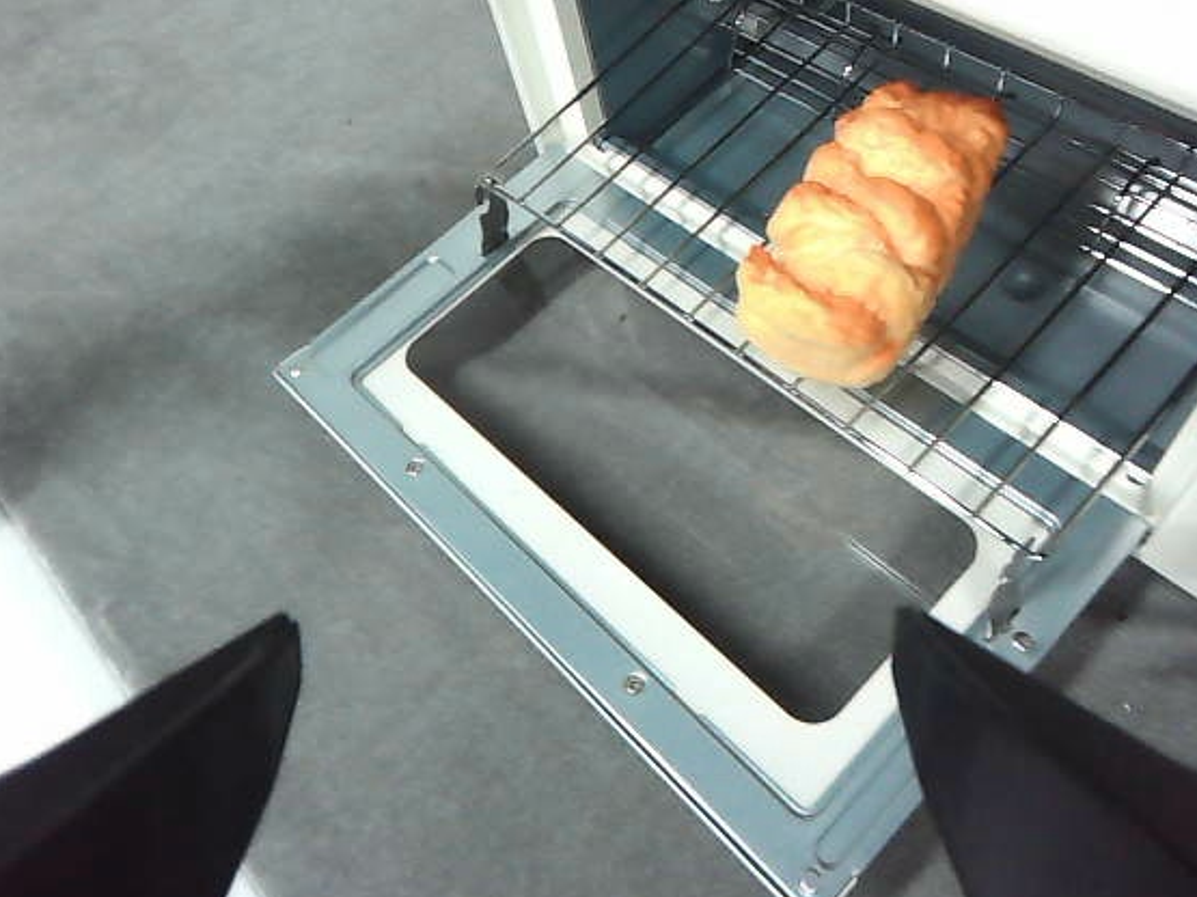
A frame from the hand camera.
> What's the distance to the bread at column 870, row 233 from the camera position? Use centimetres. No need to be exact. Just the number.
29
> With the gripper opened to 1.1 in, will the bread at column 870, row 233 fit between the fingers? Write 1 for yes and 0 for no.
0
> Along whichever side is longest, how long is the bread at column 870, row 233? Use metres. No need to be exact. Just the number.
0.11
